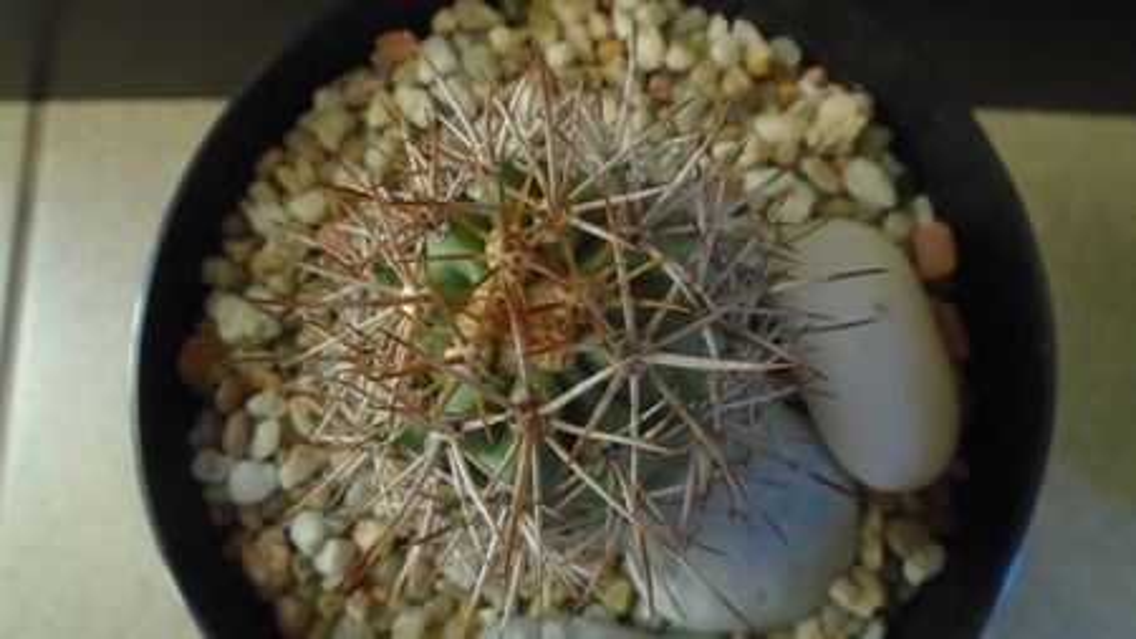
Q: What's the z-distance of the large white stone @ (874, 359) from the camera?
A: Approximately 14.2 inches
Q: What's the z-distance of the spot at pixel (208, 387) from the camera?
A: Approximately 15.1 inches
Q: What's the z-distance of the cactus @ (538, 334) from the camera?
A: Approximately 11.0 inches
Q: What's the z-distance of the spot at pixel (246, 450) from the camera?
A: Approximately 15.1 inches
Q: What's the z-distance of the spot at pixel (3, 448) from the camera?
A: Approximately 16.7 inches
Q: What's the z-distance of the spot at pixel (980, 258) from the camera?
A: Approximately 14.4 inches
